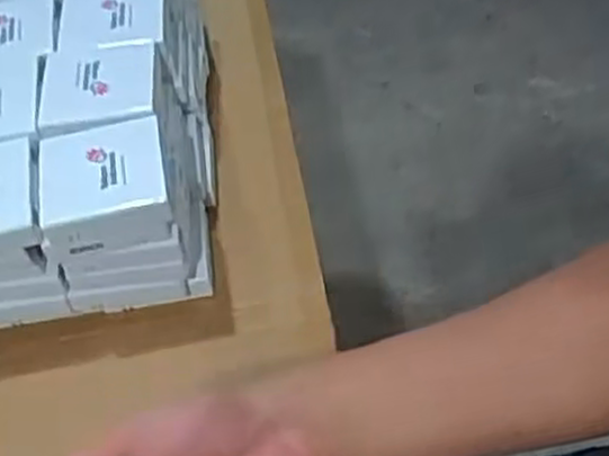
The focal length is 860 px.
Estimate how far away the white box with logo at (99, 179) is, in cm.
60.6
